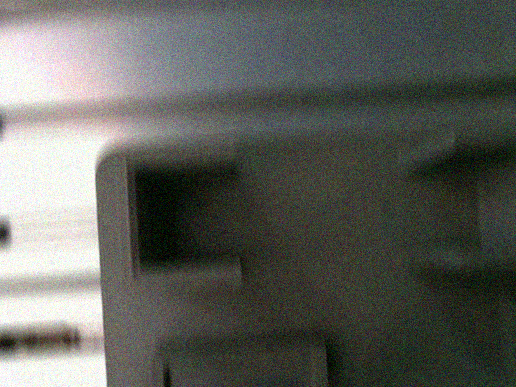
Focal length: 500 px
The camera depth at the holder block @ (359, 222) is 0.178 metres.
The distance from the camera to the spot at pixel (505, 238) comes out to 0.168 metres.
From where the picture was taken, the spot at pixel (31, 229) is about 0.178 metres away.
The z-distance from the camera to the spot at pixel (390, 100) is 0.193 metres.
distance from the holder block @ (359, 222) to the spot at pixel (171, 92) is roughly 0.082 metres
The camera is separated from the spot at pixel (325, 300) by 0.175 metres.
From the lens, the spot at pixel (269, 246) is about 0.174 metres away.
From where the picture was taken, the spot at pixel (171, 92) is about 0.184 metres away.
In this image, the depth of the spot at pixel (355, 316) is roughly 0.175 metres.
